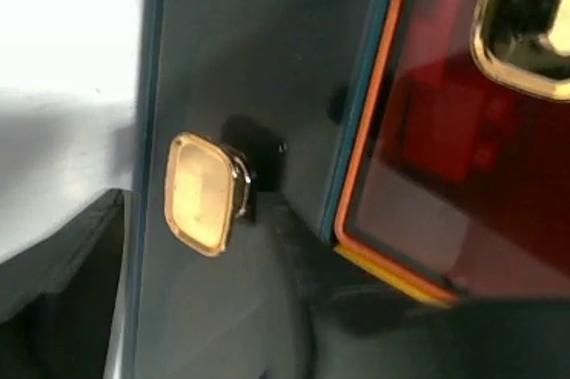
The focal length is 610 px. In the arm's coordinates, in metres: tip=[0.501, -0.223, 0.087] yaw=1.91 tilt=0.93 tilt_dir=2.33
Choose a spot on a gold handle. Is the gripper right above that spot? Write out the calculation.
Gold handle: pixel (208, 194)
Spot straight below the gripper: (36, 122)
Error right in the image ≈ 0.025 m
Error up in the image ≈ -0.019 m
Image right, in the arm's axes = (cos(yaw), sin(yaw)) = (cos(1.91), sin(1.91)) = (-0.333, 0.943)
Image up, in the arm's axes = (-sin(yaw), cos(yaw)) = (-0.943, -0.333)
Move = error right × image right + error up × image up = 0.025 × (-0.333, 0.943) + (-0.019) × (-0.943, -0.333) = (0.010, 0.030) m
Target = tip + move = (0.501, -0.223) + (0.010, 0.030) = (0.511, -0.193) m
Distance to move = √(0.010² + 0.030²) = 0.032 m
Lined up (within 0.02 m)? 0.032 ≥ 0.02, so no
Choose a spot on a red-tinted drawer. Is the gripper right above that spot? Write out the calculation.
Red-tinted drawer: pixel (504, 146)
Spot straight below the gripper: (36, 122)
Error right in the image ≈ 0.041 m
Error up in the image ≈ 0.020 m (as if seen from straight overhead; perspective puts the point's pixel below the landing spot)
Image right, in the arm's axes = (cos(yaw), sin(yaw)) = (cos(1.91), sin(1.91)) = (-0.333, 0.943)
Image up, in the arm's axes = (-sin(yaw), cos(yaw)) = (-0.943, -0.333)
Move = error right × image right + error up × image up = 0.041 × (-0.333, 0.943) + 0.020 × (-0.943, -0.333) = (-0.033, 0.032) m
Target = tip + move = (0.501, -0.223) + (-0.033, 0.032) = (0.468, -0.191) m
Distance to move = √((-0.033)² + 0.032²) = 0.046 m
Lined up (within 0.02 m)? 0.046 ≥ 0.02, so no
